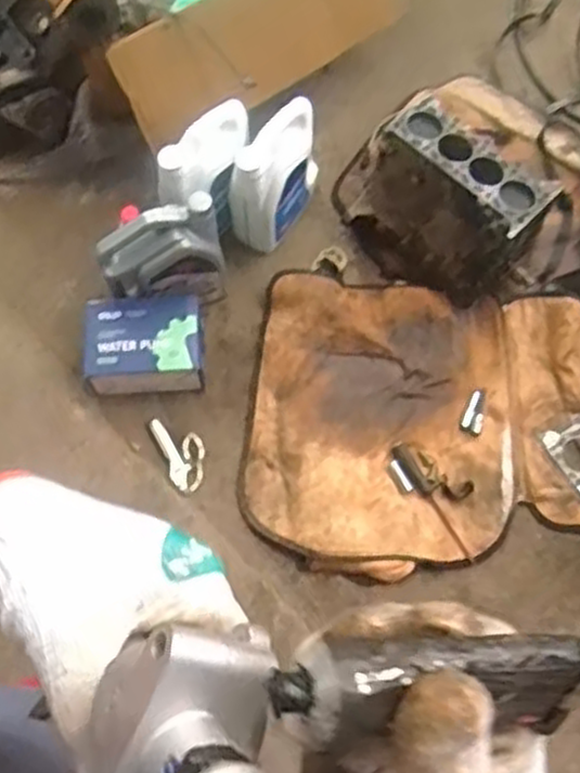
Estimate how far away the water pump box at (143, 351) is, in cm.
156.3
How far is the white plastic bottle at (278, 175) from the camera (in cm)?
158.7
